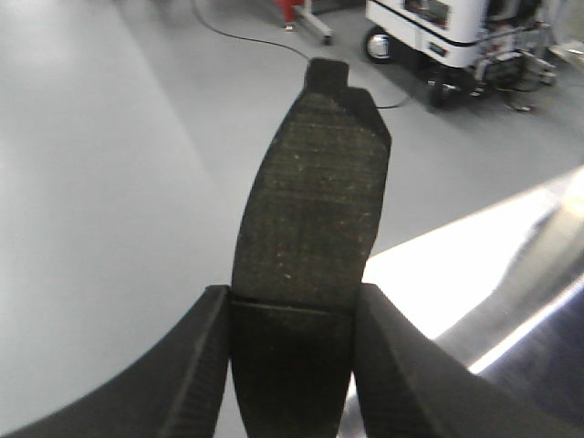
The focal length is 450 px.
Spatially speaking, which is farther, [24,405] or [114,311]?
[114,311]

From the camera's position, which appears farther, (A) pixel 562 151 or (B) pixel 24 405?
(A) pixel 562 151

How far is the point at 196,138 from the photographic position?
6.362 feet

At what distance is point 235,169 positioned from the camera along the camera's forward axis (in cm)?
178.2

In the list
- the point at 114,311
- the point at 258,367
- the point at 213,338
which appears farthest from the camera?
the point at 114,311

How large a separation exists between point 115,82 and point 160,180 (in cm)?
85.7

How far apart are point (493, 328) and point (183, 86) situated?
2147 millimetres

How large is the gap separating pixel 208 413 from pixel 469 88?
7.228 feet

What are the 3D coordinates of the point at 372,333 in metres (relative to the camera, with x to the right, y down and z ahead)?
(0.018, 0.029, 0.100)

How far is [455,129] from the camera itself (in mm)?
1991

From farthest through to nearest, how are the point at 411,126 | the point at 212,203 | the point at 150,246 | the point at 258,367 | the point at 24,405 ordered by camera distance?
1. the point at 411,126
2. the point at 212,203
3. the point at 150,246
4. the point at 24,405
5. the point at 258,367

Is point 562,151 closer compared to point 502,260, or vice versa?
point 502,260

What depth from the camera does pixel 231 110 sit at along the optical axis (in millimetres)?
2100

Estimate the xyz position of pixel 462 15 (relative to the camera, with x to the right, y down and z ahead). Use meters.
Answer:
(0.684, -0.751, 1.799)

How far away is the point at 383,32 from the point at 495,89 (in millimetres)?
629

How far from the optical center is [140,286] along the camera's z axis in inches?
54.13

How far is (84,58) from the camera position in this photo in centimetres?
248.7

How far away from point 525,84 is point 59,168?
2114 millimetres

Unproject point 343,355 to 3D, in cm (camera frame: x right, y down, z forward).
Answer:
(1.4, 4.0, 12.0)

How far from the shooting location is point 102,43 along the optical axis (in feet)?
8.650

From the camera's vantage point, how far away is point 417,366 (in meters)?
0.080

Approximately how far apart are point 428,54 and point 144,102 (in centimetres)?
133.0

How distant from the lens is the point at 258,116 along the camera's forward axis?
205.9 centimetres
